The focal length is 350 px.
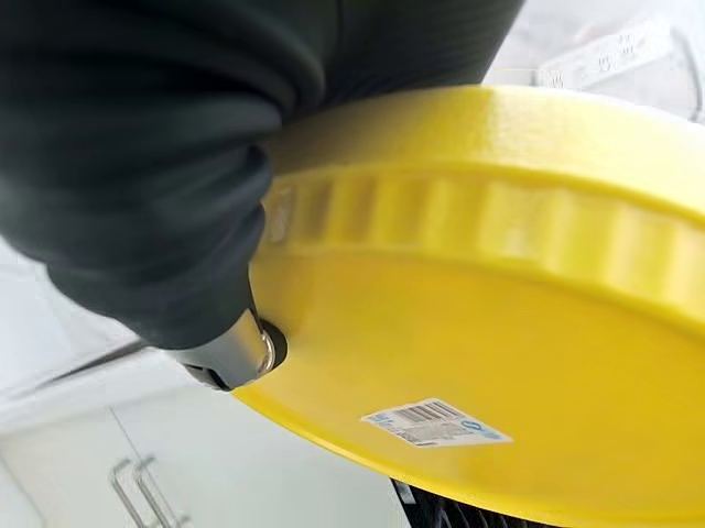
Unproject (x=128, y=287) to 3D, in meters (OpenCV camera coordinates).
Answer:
(-0.038, 0.001, 0.064)

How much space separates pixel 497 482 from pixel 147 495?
1.992ft

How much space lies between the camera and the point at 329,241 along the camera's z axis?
6.8 centimetres

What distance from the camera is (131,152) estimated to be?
0.049 metres

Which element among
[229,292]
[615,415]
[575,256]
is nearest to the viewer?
[575,256]

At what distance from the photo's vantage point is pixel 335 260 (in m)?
0.078

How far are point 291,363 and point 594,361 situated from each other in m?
0.099

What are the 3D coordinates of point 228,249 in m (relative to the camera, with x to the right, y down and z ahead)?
(-0.020, -0.006, 0.065)

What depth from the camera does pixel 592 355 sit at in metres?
0.080

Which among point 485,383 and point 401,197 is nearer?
point 401,197

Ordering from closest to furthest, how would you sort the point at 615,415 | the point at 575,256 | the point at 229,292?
the point at 575,256
the point at 229,292
the point at 615,415

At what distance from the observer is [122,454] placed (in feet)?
1.840

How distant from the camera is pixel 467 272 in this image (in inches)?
2.37

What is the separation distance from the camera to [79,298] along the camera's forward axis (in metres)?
0.070

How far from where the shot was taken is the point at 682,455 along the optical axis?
103 mm

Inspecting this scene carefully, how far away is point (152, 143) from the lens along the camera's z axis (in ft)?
0.160

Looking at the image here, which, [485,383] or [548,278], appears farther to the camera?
[485,383]

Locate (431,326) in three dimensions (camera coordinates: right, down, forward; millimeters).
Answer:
(25, 12, 92)

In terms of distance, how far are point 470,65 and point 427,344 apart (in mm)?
69

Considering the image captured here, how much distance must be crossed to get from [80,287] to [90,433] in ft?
2.243

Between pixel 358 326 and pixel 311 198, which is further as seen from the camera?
pixel 358 326

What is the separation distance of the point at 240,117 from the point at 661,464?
0.157 metres

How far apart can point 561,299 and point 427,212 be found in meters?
0.033
